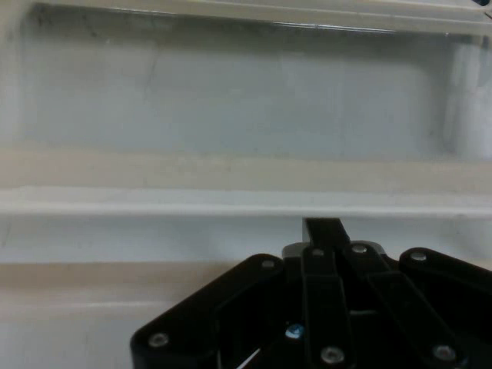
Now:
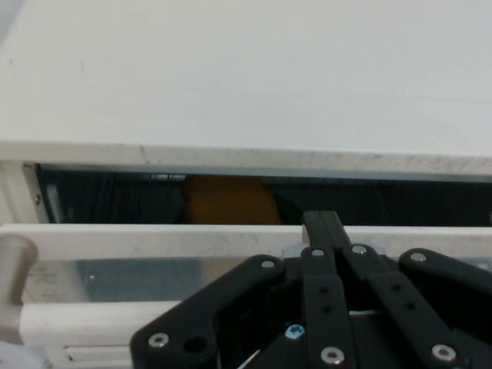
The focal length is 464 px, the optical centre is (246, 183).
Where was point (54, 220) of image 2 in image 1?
out of view
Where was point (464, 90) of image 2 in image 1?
out of view
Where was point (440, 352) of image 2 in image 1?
on the gripper
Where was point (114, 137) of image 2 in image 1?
out of view
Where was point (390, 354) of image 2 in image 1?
on the gripper
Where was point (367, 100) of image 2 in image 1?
out of view
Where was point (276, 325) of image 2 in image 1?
moved
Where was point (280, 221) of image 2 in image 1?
out of view
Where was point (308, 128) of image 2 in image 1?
out of view
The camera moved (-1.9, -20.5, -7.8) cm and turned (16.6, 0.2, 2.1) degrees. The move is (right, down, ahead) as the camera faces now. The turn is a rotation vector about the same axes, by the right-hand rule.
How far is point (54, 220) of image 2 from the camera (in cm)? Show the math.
Same point in image 1: out of view, so can't triangulate
Estimated depth: about 33.7 cm
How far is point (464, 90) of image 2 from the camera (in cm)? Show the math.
Same point in image 1: out of view, so can't triangulate
Estimated depth: about 32.5 cm
